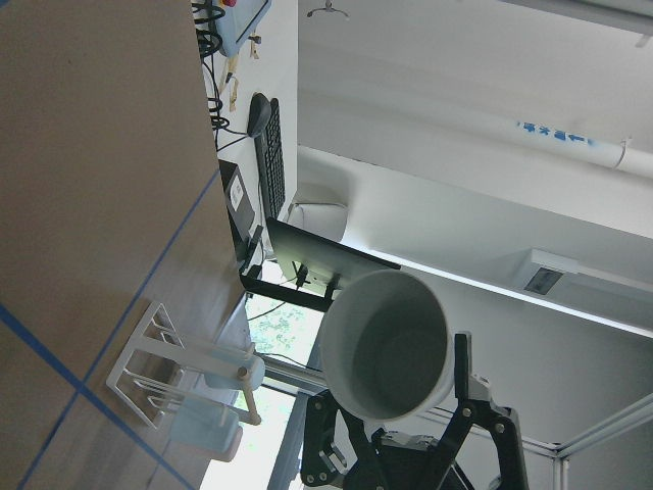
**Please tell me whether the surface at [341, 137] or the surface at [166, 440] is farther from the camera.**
the surface at [341, 137]

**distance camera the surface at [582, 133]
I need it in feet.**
approximately 8.6 feet

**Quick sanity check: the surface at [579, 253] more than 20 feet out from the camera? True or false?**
false

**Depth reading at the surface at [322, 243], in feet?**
approximately 3.4 feet

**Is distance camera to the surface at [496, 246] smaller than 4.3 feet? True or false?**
false

